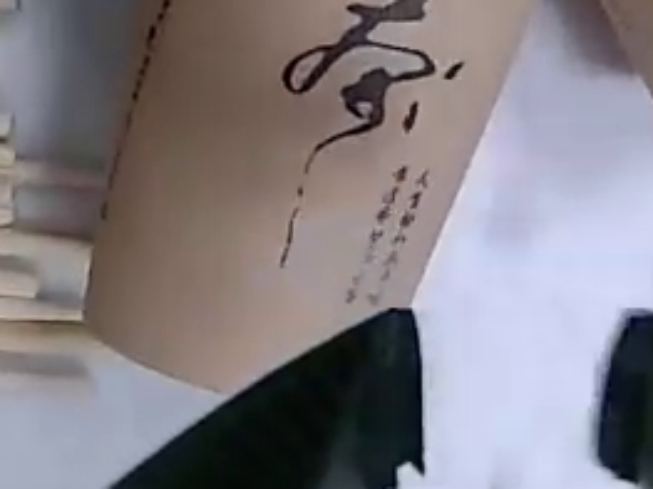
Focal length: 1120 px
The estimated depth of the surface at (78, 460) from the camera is 0.24 m.
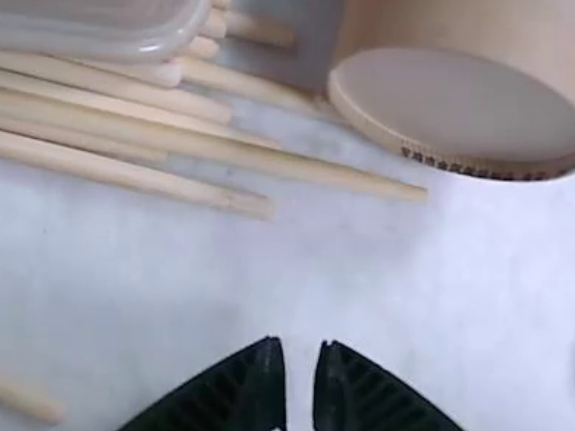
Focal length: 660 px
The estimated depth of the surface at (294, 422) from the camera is 0.14 m.
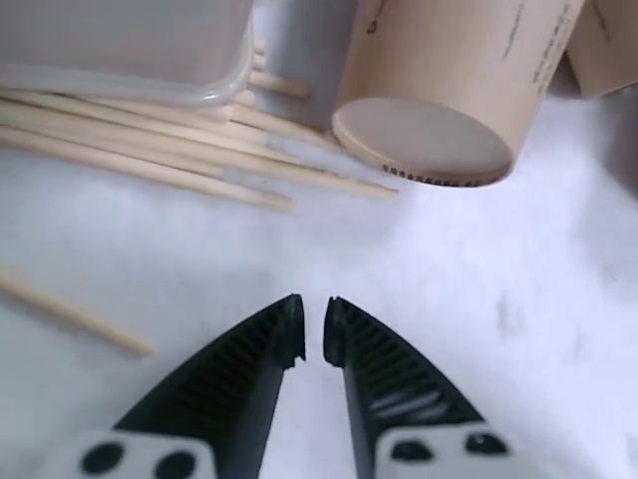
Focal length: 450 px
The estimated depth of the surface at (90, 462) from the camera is 0.07 m.
